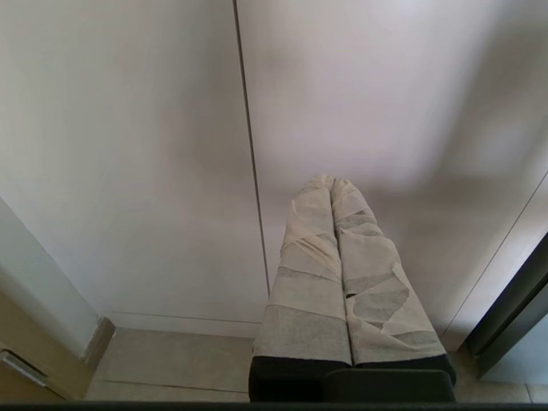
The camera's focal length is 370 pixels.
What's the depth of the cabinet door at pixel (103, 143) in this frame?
I'd estimate 23.6 inches.

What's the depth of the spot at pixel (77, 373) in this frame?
I'd estimate 38.5 inches.

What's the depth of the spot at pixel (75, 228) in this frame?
I'd estimate 30.3 inches.

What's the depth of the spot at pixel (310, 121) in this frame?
I'd estimate 21.2 inches.

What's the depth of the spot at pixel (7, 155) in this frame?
I'd estimate 24.9 inches.

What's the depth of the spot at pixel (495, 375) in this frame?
I'd estimate 39.2 inches.

